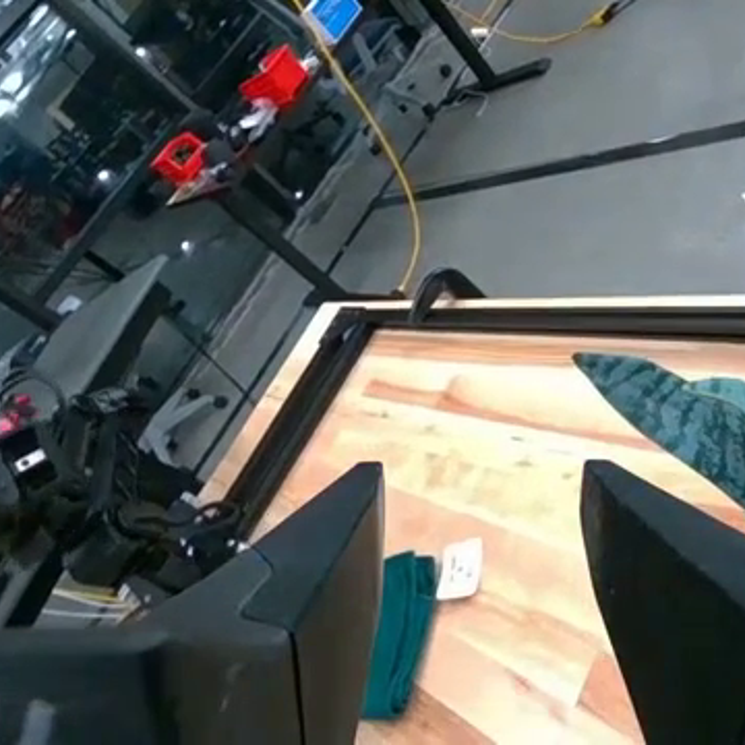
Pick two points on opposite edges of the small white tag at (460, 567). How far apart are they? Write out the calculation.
Actual size: about 4.8 cm
Edges: (455, 599), (465, 540)
Size in pixels = sqrt((465 - 455)^2 + (599 - 540)^2) = 60 px
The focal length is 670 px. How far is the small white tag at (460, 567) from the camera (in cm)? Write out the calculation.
Depth = focal length * actual size / size in pixels = 670 * 4.8 / 60 = 53.6 cm
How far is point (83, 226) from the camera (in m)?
3.565
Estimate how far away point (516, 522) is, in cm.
53.1
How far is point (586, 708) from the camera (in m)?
0.409
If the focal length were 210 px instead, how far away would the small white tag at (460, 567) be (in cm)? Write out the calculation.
Depth = focal length * actual size / size in pixels = 210 * 4.8 / 60 = 16.8 cm
